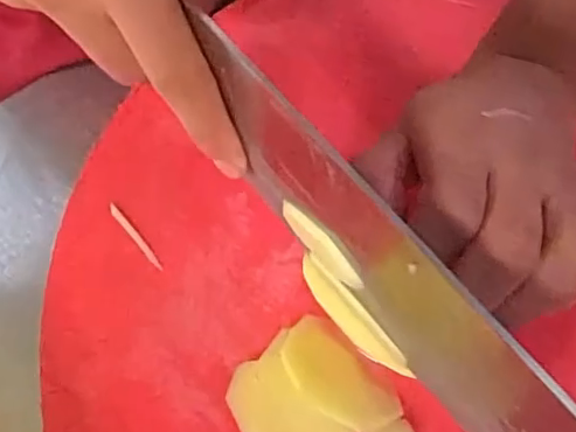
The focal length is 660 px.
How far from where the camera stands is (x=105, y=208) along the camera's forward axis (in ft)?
1.073

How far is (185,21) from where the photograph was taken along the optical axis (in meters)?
0.221

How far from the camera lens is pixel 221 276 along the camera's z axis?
1.020 ft

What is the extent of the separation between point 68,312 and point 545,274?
0.668 ft

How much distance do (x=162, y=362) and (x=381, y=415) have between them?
0.096 metres

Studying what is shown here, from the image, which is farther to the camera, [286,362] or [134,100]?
[134,100]

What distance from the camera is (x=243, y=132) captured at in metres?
0.254

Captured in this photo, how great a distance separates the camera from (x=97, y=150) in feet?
1.132

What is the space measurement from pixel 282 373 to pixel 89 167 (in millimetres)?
151

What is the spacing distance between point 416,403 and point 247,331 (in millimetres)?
80

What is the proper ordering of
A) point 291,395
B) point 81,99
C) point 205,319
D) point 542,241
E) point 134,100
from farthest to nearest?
point 81,99 → point 134,100 → point 205,319 → point 291,395 → point 542,241

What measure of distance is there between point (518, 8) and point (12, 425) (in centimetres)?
31.5

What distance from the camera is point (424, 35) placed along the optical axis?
39.6 cm

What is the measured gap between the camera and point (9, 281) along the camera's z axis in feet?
1.170

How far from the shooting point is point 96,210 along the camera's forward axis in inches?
12.87

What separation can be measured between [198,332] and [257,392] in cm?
4.3

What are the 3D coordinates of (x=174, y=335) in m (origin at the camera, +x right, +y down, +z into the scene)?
(-0.051, 0.054, 0.296)

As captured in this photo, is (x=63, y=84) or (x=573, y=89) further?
(x=63, y=84)

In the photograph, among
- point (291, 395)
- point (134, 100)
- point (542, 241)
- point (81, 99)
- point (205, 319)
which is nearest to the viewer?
point (542, 241)

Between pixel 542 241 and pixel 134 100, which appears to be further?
pixel 134 100

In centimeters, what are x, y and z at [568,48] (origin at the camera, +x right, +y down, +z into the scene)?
(12.4, -7.4, 29.2)

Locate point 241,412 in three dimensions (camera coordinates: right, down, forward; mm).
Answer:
(-19, 81, 271)

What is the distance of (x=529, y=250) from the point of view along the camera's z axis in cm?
21.2
